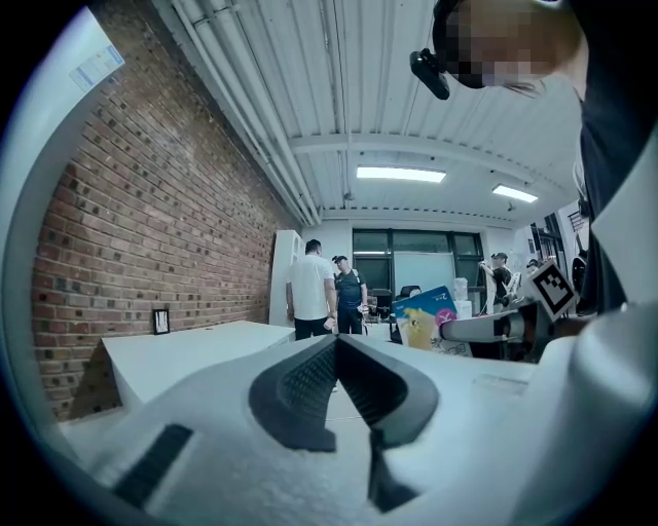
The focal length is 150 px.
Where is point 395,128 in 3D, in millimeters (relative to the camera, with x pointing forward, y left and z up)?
(1508, -762, 1617)

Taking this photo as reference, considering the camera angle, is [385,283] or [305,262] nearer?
[305,262]

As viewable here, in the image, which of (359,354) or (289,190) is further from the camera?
(289,190)

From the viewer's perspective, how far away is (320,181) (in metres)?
2.564

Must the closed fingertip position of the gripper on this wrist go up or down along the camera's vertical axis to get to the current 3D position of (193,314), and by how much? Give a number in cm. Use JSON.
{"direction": "down", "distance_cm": 35.7}

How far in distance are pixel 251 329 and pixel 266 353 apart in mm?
1382

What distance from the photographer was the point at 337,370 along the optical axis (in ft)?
0.319

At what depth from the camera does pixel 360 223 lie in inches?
139.95

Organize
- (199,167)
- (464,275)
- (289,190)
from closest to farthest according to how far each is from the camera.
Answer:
(199,167), (289,190), (464,275)

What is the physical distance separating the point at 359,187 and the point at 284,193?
137.0cm

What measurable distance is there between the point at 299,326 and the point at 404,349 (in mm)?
1647

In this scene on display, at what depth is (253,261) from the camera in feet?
5.596

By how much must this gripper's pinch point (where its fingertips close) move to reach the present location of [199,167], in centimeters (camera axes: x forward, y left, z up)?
(75.3, 102.9, 75.3)

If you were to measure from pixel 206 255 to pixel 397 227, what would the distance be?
12.440 ft

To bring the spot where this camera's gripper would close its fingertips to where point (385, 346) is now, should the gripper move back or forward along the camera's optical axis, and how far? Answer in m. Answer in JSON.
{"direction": "back", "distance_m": 0.024}

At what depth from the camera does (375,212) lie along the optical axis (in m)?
3.412

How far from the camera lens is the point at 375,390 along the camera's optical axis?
0.064 metres

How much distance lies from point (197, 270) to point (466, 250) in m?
5.318

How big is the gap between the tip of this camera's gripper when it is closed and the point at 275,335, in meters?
1.207

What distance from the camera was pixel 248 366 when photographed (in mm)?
59

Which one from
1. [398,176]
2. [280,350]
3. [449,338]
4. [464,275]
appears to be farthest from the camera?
[464,275]

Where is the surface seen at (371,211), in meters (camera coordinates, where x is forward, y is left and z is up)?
(3.424, -0.874, 1.109)

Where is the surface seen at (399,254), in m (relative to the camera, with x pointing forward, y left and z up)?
(3.629, -1.612, 0.122)

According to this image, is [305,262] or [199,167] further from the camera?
[305,262]

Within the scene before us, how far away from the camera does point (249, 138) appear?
1334 mm

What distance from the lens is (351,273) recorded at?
2361mm

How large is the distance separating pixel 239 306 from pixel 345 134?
234.4 centimetres
